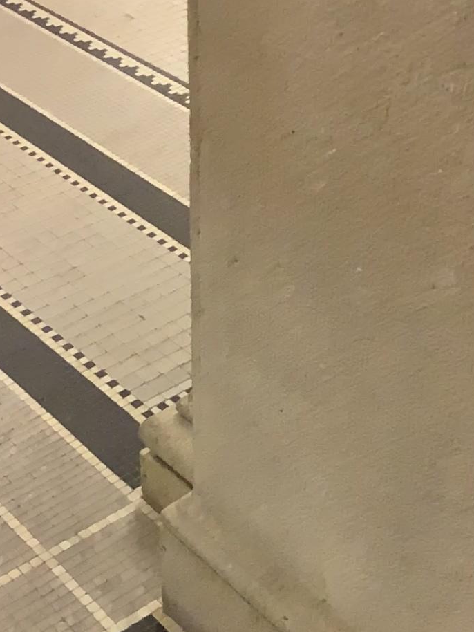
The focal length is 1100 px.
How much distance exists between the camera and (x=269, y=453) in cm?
137

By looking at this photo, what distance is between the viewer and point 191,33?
114cm

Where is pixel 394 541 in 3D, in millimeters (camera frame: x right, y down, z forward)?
(178, 256, 1235)

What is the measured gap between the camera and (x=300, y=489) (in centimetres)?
134

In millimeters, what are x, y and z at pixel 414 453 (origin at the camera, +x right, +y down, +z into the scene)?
(187, 144, 1152)

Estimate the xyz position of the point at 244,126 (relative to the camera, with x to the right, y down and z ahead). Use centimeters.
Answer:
(1, -20, 117)

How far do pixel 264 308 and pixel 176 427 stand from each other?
602 millimetres

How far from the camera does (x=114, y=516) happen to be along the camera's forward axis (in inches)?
75.1

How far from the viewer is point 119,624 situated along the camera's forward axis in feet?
5.65

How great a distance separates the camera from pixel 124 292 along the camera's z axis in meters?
2.47

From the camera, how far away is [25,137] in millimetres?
3086

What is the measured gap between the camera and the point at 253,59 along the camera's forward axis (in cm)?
111

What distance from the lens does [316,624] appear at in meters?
1.41
